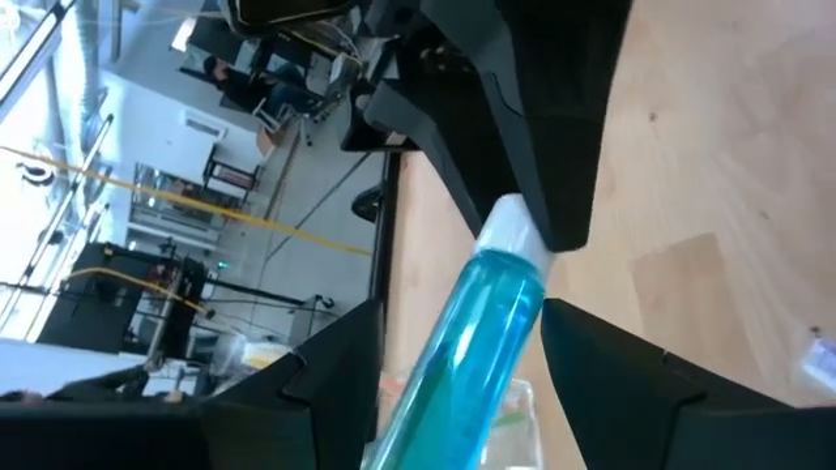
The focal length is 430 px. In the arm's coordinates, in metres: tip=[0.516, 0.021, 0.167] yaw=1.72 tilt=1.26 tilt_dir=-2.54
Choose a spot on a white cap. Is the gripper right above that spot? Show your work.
White cap: at (510, 234)
Going straight down, the gripper lands at: (748, 417)
Offset right in the image ≈ 0.019 m, ignoring height (the point only appears left of the landing spot because of the viewpoint)
Offset up in the image ≈ 0.014 m
Image right, in the arm's axes = (cos(yaw), sin(yaw)) = (cos(1.72), sin(1.72)) = (-0.149, 0.989)
Image up, in the arm's axes = (-sin(yaw), cos(yaw)) = (-0.989, -0.149)
Move = offset right · image right + offset up · image up = 0.019 · (-0.149, 0.989) + 0.014 · (-0.989, -0.149) = (-0.017, 0.017) m
Goal = tip + move = (0.516, 0.021) + (-0.017, 0.017) = (0.499, 0.038) m
Distance to move = √((-0.017)² + 0.017²) = 0.024 m
Lined up (within 0.02 m)? 0.024 ≥ 0.02, so no
